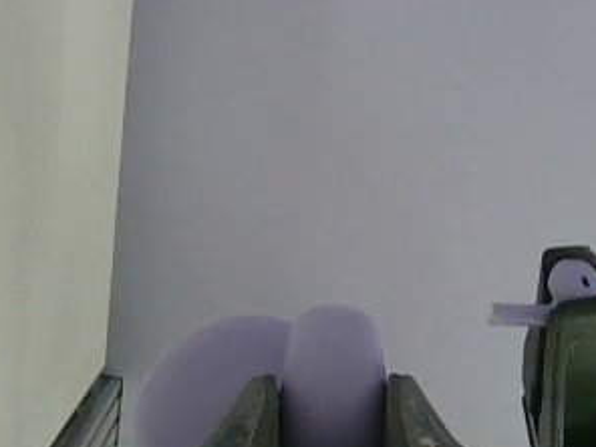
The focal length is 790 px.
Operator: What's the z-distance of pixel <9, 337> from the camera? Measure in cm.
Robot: 46.8
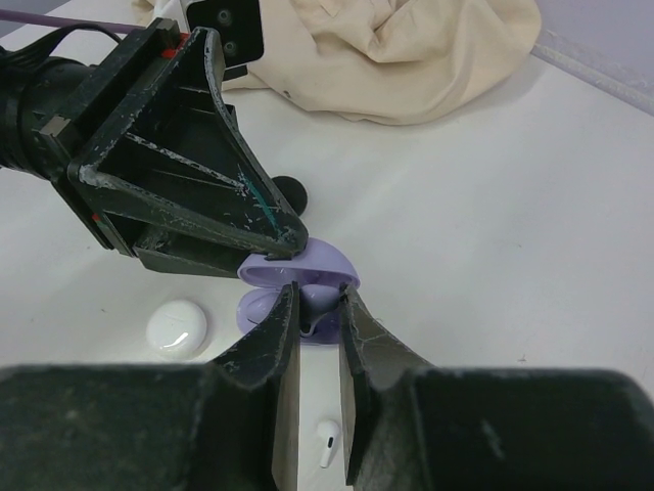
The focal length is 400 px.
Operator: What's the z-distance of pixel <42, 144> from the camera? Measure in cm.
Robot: 13.9
